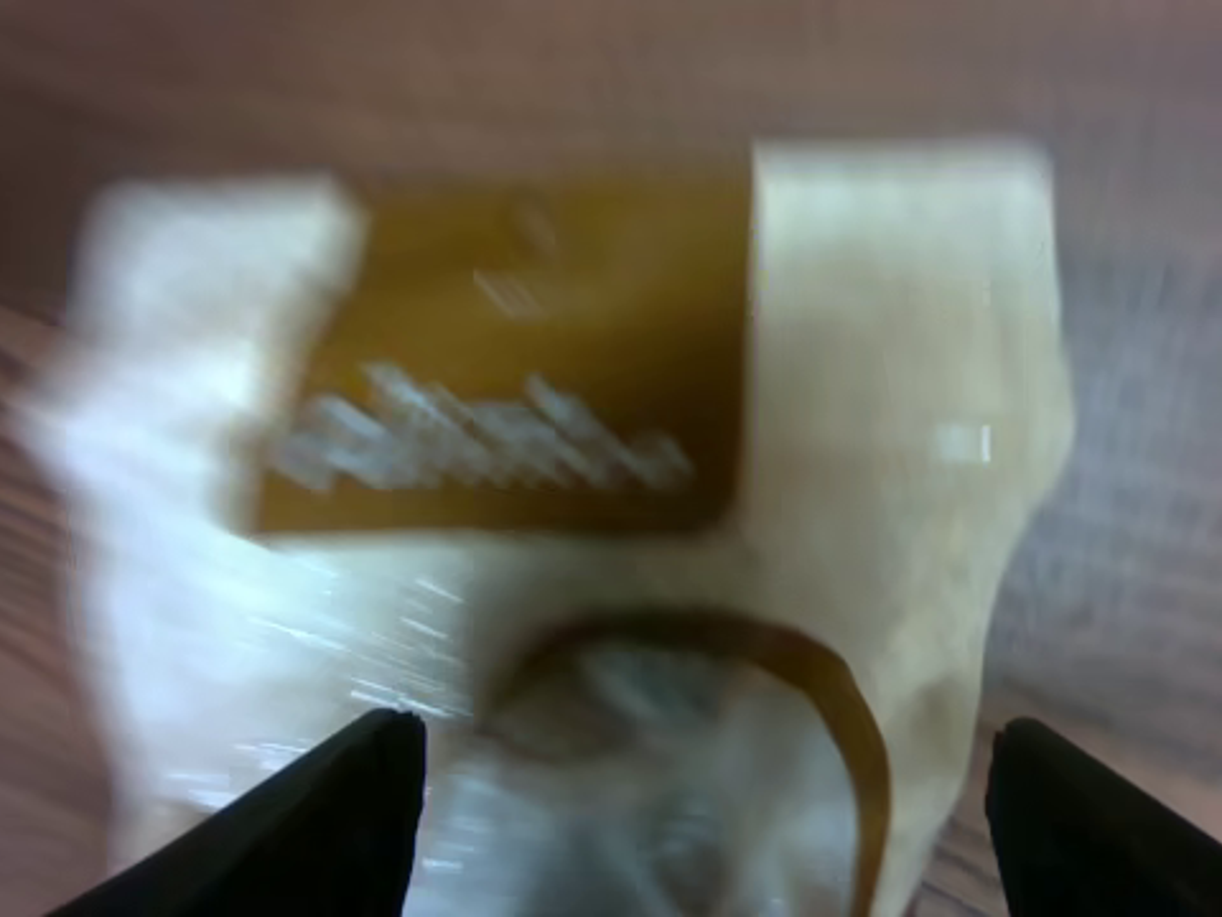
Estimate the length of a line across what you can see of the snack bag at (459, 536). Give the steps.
True span ≈ 16.3 cm
Edges: (77, 544), (1021, 526)
Span in the image = √((1021 - 77)² + (544 - 526)²) = 944 px
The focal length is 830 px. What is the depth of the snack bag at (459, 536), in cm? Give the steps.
Distance = focal length · true span / span in the image = 830 · 16.3 / 944 = 14.3 cm
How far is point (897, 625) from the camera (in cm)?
12.6
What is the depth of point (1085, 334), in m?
0.126
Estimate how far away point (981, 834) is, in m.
0.124
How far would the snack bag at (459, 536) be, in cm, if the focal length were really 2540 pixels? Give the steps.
Distance = focal length · true span / span in the image = 2540 · 16.3 / 944 = 43.9 cm
